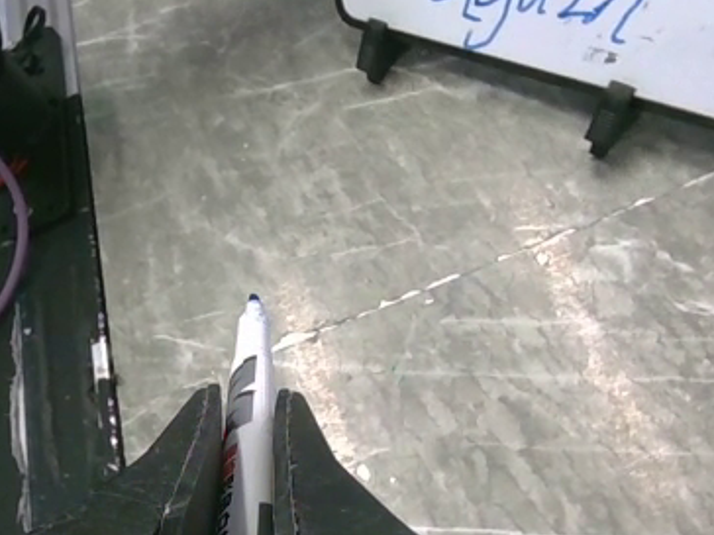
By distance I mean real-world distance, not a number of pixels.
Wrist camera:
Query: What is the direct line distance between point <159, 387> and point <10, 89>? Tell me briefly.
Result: Between point <159, 387> and point <10, 89>, the distance is 24.3 cm.
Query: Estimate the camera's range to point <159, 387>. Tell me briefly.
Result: The camera is separated from point <159, 387> by 44.3 cm.
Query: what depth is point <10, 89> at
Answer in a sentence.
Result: The estimated depth of point <10, 89> from the camera is 51.9 cm.
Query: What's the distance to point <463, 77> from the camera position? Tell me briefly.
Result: From the lens, point <463, 77> is about 47.7 cm away.
